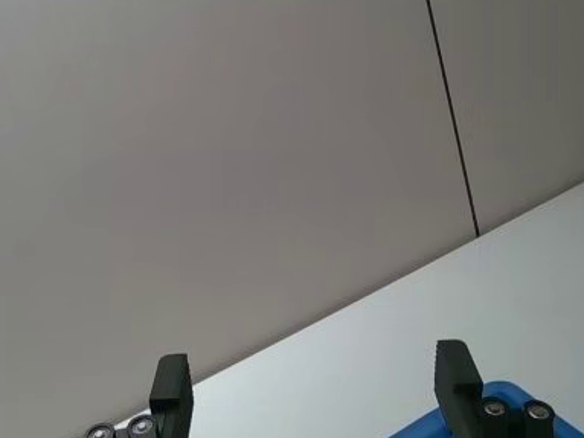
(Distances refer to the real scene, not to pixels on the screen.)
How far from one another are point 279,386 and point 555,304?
10.11 inches

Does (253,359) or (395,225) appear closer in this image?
(253,359)

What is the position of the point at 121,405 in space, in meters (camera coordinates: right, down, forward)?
(-0.160, 0.172, 0.573)

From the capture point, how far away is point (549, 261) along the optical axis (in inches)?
23.94

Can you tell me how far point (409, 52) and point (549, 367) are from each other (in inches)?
12.73

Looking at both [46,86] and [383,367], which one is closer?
[46,86]

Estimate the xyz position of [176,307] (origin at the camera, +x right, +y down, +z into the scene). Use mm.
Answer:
(-109, 82, 574)

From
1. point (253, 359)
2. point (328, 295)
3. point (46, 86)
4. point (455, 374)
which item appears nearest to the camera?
point (455, 374)

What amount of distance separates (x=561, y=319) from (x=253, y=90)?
0.338m

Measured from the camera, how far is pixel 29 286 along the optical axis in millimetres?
512

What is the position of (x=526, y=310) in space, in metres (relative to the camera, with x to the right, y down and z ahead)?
(0.211, 0.081, 0.551)

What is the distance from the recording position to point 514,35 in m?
0.657

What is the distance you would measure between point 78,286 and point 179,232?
99mm

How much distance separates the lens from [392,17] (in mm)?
591

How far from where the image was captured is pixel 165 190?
0.541 meters

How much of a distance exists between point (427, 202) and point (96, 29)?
0.388 meters

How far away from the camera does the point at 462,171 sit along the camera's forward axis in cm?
68.0

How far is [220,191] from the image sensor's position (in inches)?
22.17

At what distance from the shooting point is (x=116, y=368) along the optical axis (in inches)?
22.19

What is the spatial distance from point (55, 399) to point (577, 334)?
453mm

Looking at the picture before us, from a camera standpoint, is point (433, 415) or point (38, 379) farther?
point (38, 379)

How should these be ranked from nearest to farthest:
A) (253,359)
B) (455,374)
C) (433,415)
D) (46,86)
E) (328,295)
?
(455,374) < (433,415) < (46,86) < (253,359) < (328,295)

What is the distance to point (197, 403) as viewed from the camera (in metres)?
0.556
